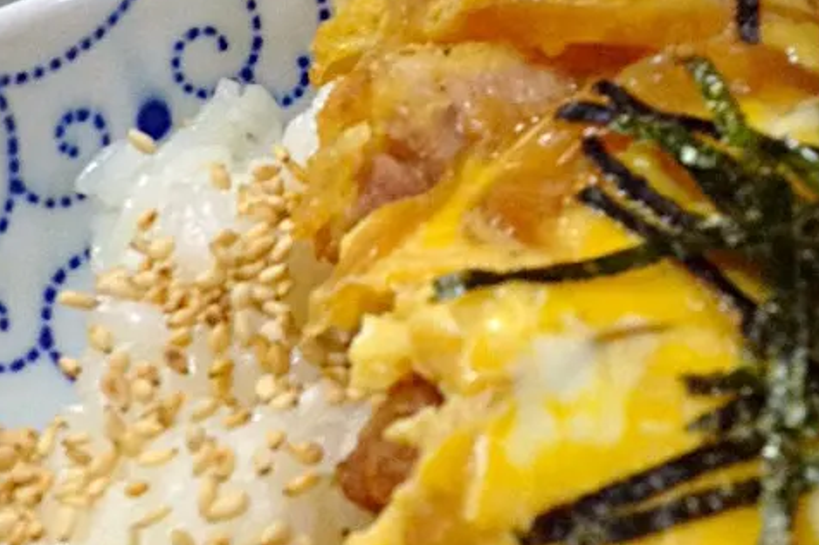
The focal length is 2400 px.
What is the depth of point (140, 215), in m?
0.32
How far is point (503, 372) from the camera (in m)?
0.25
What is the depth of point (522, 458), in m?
0.25
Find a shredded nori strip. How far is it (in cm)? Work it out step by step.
Pixel: (632, 492)
Edges: (518, 540), (752, 440)
Size in pixels = sqrt((752 - 518)^2 + (540 - 440)^2) = 254 px
Physical size: about 2.6 cm
Depth = focal length * physical size / size in pixels = 2400 * 2.6 / 254 = 24.6 cm
